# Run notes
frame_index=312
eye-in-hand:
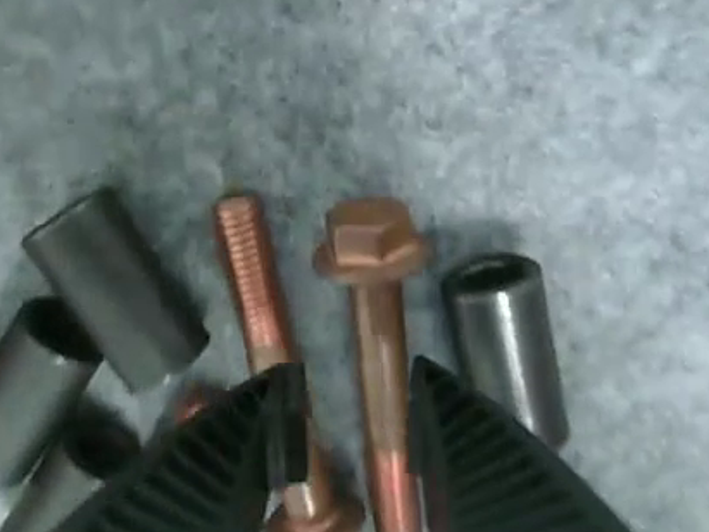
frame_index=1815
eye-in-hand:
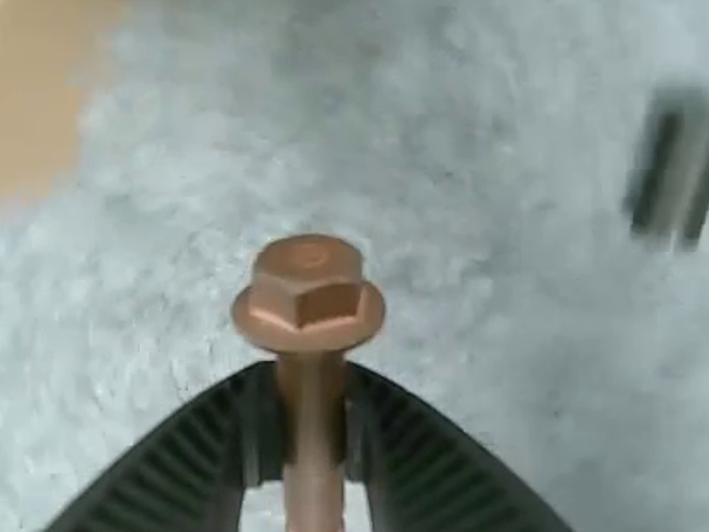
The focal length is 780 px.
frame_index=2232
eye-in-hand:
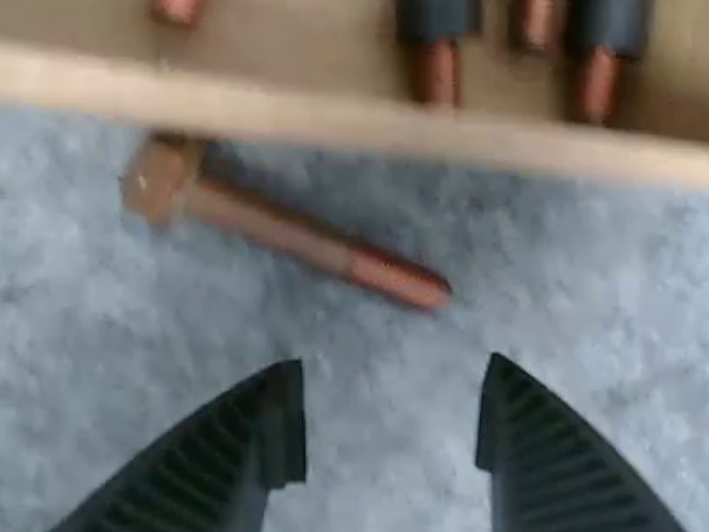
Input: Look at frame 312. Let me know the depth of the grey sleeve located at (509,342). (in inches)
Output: 5.3 in.
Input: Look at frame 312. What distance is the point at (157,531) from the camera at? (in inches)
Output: 3.6 in.
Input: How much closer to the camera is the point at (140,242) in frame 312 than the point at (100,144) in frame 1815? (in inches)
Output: 3.8 in.
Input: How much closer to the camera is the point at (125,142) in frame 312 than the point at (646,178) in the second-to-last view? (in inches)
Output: 3.1 in.
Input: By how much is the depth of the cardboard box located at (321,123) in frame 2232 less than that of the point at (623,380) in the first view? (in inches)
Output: 2.2 in.
